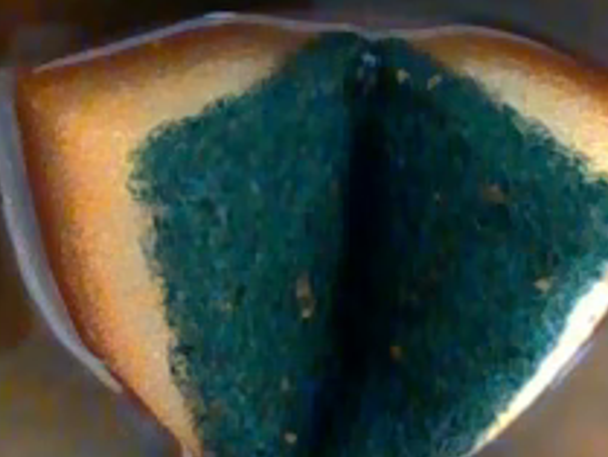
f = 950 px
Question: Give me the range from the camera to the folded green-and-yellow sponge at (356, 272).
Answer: 76 millimeters or so.

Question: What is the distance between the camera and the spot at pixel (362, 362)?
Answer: The depth is 76 millimeters.

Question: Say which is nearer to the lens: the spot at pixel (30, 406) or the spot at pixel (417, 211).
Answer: The spot at pixel (417, 211) is in front.

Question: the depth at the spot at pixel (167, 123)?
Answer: Somewhere near 69 millimeters.

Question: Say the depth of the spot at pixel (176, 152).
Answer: 69 millimeters, roughly.

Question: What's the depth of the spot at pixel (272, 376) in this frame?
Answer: Roughly 72 millimeters.

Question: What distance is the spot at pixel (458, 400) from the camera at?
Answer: About 72 millimeters from the camera.

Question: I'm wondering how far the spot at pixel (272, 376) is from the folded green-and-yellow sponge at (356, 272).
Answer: My estimate is 11 millimeters.

